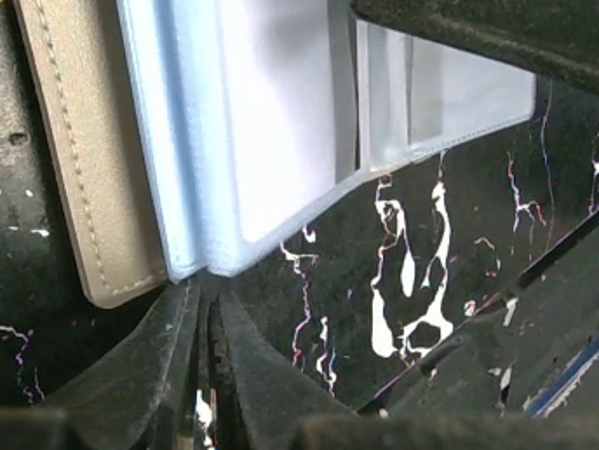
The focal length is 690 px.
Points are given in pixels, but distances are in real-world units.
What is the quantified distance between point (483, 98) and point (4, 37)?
132 millimetres

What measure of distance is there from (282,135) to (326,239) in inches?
1.94

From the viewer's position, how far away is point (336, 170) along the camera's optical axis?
0.530 feet

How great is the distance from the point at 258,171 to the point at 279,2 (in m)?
0.033

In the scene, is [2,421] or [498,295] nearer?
[2,421]

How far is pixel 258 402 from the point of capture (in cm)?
8.4

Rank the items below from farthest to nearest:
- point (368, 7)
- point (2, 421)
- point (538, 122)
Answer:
point (538, 122)
point (368, 7)
point (2, 421)

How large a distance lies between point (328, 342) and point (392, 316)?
28 millimetres

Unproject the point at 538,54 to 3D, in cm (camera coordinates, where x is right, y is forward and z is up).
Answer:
(3.6, 11.0, 2.6)

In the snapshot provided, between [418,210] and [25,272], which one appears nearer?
[25,272]

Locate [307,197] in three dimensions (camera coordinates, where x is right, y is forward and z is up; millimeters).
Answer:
(1, 155, 6)

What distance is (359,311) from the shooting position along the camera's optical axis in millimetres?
204

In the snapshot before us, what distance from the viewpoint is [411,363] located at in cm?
23.1

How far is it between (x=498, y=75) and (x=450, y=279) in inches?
2.74

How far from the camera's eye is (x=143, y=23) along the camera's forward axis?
11.3 centimetres

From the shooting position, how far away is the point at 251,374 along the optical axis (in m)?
0.094

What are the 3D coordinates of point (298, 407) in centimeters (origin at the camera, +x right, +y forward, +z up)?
(0.0, 8.3, -2.2)

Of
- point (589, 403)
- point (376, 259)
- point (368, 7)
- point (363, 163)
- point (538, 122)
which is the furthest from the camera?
point (589, 403)

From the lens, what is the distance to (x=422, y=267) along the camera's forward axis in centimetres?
22.1

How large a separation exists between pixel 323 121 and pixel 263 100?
21 mm

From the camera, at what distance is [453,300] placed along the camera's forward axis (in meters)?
0.239

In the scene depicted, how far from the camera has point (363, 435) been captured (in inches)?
1.34

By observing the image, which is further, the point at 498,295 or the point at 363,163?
the point at 498,295
